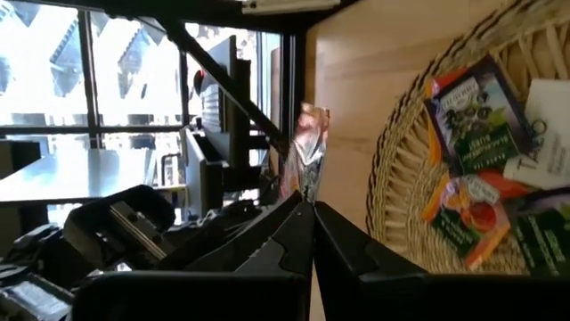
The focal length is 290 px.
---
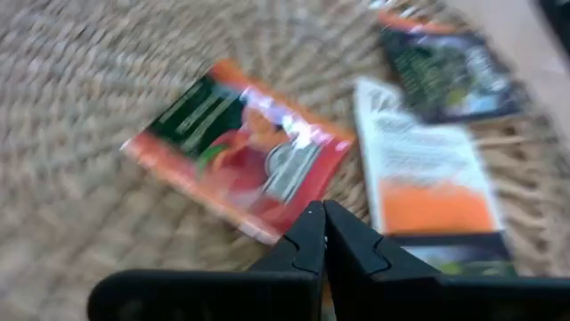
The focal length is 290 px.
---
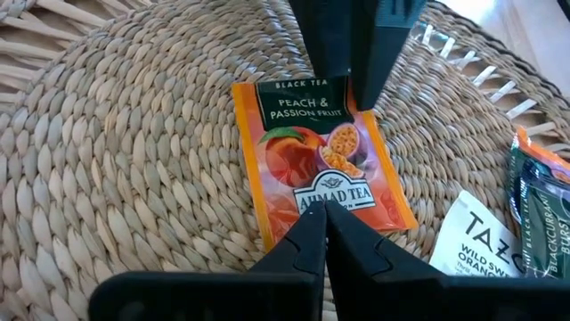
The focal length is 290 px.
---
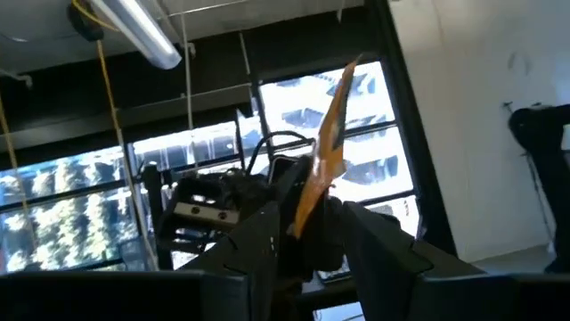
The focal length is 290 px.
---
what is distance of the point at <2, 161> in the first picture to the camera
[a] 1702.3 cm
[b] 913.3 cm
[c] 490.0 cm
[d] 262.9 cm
[d]
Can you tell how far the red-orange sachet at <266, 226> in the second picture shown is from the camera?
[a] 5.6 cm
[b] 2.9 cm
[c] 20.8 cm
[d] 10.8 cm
[d]
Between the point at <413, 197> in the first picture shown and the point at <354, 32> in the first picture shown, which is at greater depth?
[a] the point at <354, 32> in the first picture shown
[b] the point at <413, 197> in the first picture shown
[a]
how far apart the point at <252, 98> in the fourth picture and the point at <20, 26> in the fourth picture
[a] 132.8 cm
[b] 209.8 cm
[b]
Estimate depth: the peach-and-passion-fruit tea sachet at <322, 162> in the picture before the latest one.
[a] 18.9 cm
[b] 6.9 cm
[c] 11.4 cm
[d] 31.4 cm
[c]
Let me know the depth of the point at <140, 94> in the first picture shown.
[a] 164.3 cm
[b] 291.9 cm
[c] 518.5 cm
[b]
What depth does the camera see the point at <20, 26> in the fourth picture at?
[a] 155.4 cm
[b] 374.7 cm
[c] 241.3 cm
[c]
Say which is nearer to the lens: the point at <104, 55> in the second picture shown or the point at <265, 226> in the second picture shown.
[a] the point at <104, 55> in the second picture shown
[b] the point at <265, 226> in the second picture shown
[b]
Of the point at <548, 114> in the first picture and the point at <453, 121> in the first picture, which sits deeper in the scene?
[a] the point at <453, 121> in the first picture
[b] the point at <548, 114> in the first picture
[a]
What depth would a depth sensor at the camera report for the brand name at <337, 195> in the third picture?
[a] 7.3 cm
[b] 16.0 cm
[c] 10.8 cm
[c]
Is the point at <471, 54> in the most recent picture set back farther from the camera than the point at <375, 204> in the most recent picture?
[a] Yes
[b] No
[b]
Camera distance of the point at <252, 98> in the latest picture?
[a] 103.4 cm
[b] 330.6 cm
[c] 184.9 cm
[b]
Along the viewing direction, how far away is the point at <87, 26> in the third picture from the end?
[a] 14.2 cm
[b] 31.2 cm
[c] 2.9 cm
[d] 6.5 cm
[a]
